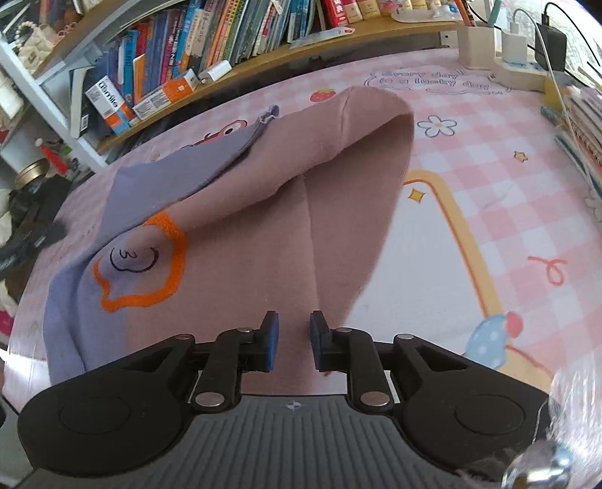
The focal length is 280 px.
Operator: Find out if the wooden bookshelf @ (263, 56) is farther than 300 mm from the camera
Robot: yes
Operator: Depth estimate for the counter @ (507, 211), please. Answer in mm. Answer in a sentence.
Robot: The counter @ (507, 211) is at a depth of 170 mm.
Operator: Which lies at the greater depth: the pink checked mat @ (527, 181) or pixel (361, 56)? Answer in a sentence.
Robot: Between the pink checked mat @ (527, 181) and pixel (361, 56), the object deeper in the scene is pixel (361, 56).
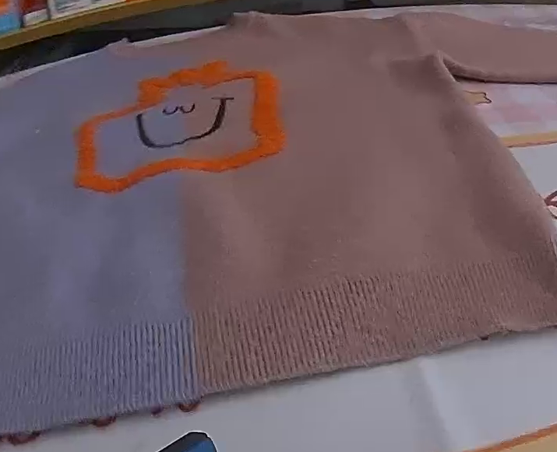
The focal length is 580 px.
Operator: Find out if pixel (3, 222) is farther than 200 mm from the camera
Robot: yes
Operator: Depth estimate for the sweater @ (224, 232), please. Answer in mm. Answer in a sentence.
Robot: The sweater @ (224, 232) is at a depth of 280 mm.
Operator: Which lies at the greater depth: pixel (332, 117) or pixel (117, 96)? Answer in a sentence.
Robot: Between pixel (332, 117) and pixel (117, 96), the object deeper in the scene is pixel (117, 96).
